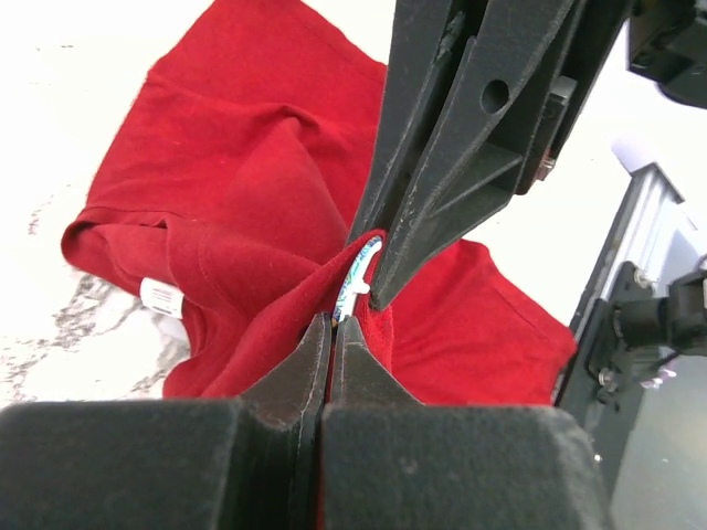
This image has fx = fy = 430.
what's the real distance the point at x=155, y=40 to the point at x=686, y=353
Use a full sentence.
Going straight from the point at x=155, y=40 to the point at x=686, y=353 covers 0.639 m.
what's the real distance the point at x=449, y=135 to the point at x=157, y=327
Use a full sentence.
Going straight from the point at x=449, y=135 to the point at x=157, y=327 covers 0.271 m.
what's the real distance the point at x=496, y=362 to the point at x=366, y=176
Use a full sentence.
Going straight from the point at x=496, y=362 to the point at x=366, y=176 covers 0.244 m.
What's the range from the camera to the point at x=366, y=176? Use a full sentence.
The range from the camera to the point at x=366, y=176 is 0.436 m.
